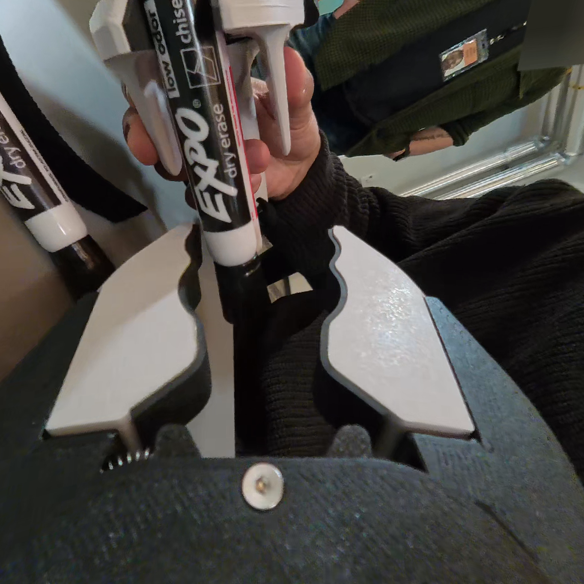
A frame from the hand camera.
> Tell me the distance from the camera to pixel (293, 70). No need to be exact.
6 inches.
> Pixel (536, 328) is less than 20 inches from camera, true? True or false?
True.
> So is pixel (177, 145) further from the camera than 8 inches, would you say? True or false?
False.
> If you measured from the camera, would pixel (309, 84) or pixel (406, 258) be closer?
Pixel (309, 84).
